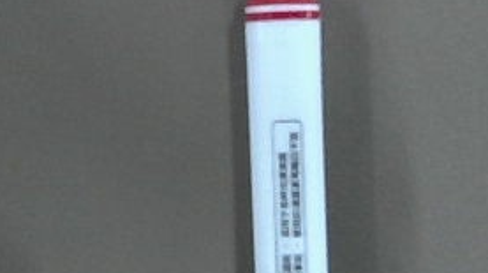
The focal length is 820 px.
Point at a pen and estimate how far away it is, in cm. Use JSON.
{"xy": [284, 11], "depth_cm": 17.0}
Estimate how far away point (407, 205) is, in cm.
18.3
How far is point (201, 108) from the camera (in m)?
0.18
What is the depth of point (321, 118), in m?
0.17
